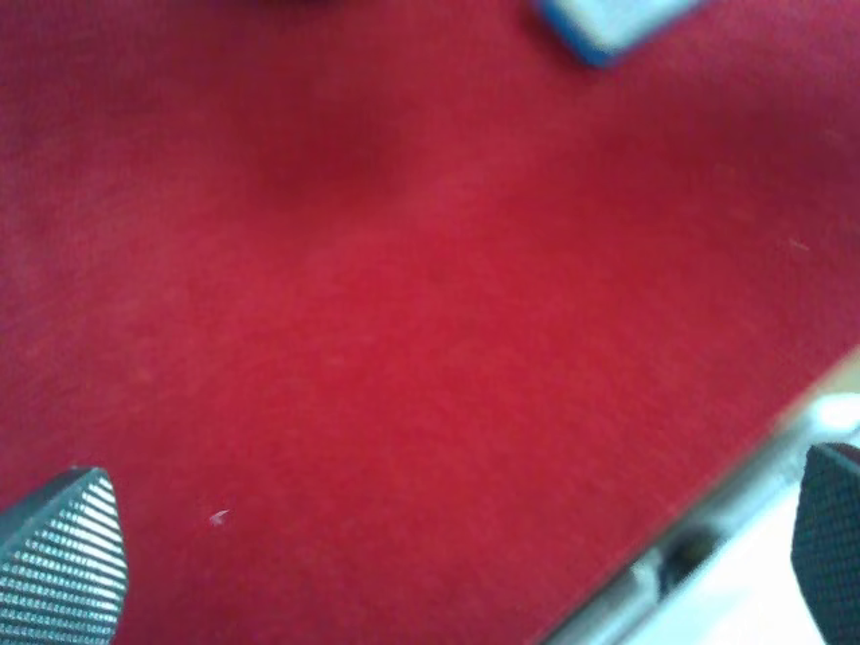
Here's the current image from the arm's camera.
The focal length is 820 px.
wrist cam says up or down from the gripper axis for the eraser at 601,30?
Answer: up
side-to-side offset of the eraser at 601,30 from fingertips
(Unit: centimetres) Number only. Use signs: + is right.
Answer: 8.5
In the direction the gripper is pointing, how far off is the eraser at 601,30? (Unit: centimetres) Number only.
Answer: 34.3
